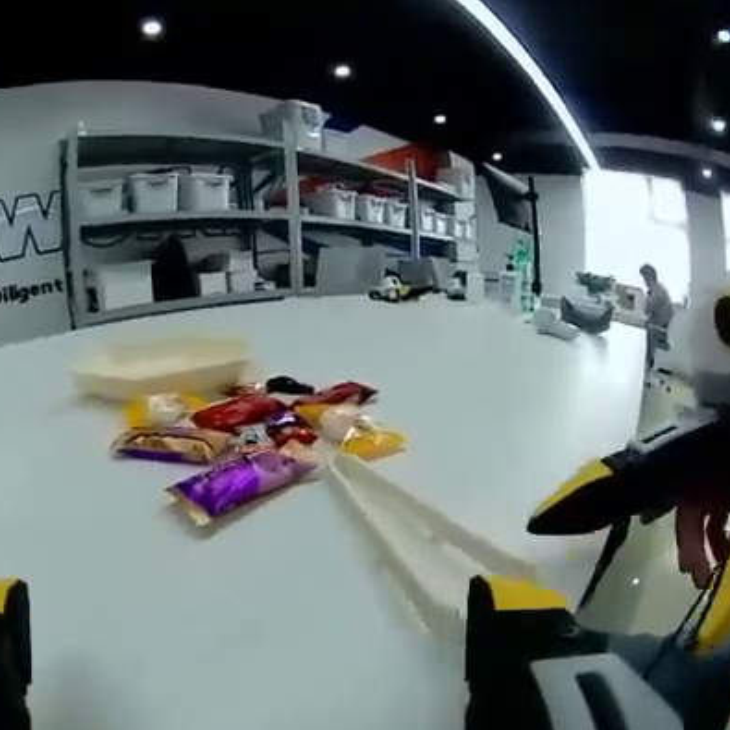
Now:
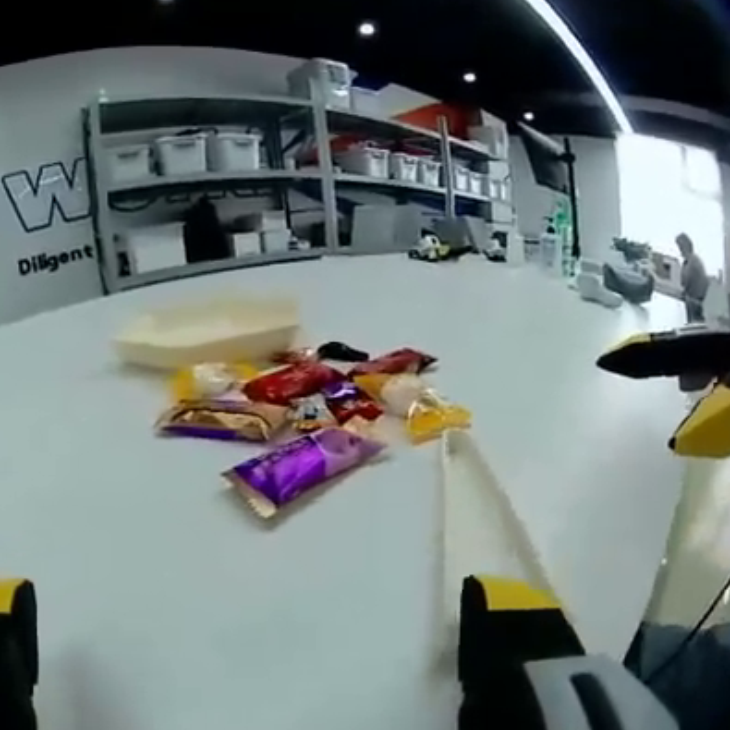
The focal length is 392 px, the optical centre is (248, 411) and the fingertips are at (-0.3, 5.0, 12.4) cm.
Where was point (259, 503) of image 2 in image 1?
[198, 515]
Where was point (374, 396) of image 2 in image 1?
[312, 423]
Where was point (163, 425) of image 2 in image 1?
[117, 449]
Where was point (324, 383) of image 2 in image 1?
[267, 413]
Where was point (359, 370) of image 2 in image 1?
[302, 401]
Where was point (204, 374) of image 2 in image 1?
[157, 404]
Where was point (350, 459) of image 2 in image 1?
[282, 477]
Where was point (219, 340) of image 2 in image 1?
[173, 374]
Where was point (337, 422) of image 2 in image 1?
[274, 445]
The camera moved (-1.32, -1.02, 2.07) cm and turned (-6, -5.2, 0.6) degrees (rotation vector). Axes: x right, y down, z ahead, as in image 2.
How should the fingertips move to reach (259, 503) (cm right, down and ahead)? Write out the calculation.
Same point in image 1: (198, 515)
Lens distortion: small
Corrected for the turn = (198, 515) rotated by (6, 5.2, -0.6) degrees = (235, 472)
Disparity in y = 472 − 503 = -31 px
Pixels from centre = 472 − 411 = 61 px
Depth = (focal length × move down − pixels from centre × move ahead) ÷ disparity = (392 × (-1.02) − 61 × 2.07) ÷ (-31) = (-399.84 − 126.27) ÷ (-31) = -526.11 ÷ (-31) = 17.0 cm
Right of the camera = (x − centre x) × depth ÷ focal length = (259 − 248) × 17.0 ÷ 392 = 0.5 cm
Down from the camera = (y − centre y) × depth ÷ focal length = (503 − 411) × 17.0 ÷ 392 = 4.0 cm
From the fingertips = (right, down, depth) − fingertips = (0.5, 4.0, 17.0) − (-0.3, 5.0, 12.4) = (0.8, -1.0, 4.6) cm
Between the fingers? no
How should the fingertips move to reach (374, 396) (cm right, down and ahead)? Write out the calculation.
Same point in image 1: (312, 423)
Lens distortion: too large to triangulate
Depth by eye ≈ 25.9 cm
Right of the camera ≈ 8.6 cm
Down from the camera ≈ -1.1 cm
From the fingertips = (right, down, depth) − fingertips = (8.6, -1.1, 25.9) − (-0.3, 5.0, 12.4) = (8.9, -6.1, 13.5) cm
Between the fingers? no
